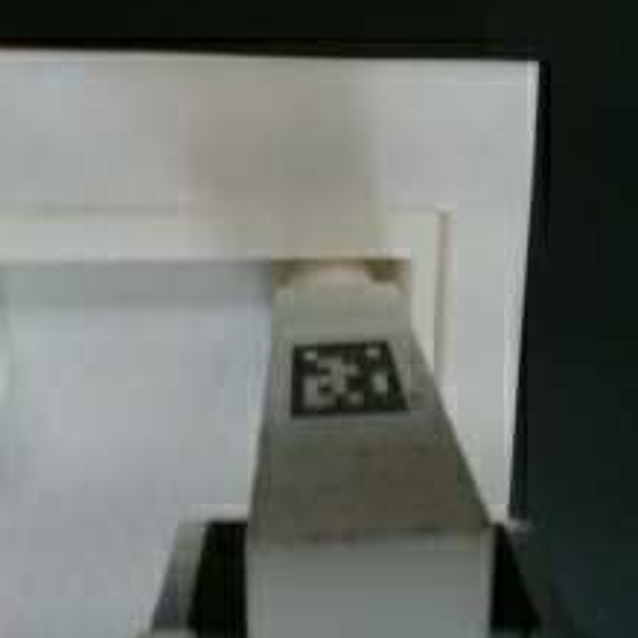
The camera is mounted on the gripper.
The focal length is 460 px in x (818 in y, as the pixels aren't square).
Say which is nearer to the lens: the surface at (1,94) or the surface at (109,604). -> surface at (1,94)
Say which is nearer to the lens: the surface at (10,275) or the surface at (187,193). -> surface at (187,193)
Say which is nearer to the lens: the surface at (319,187) or the surface at (560,187). -> surface at (319,187)
Find the distance between the surface at (455,106) and the camera. In centimeters, please. Number only. -> 11.2
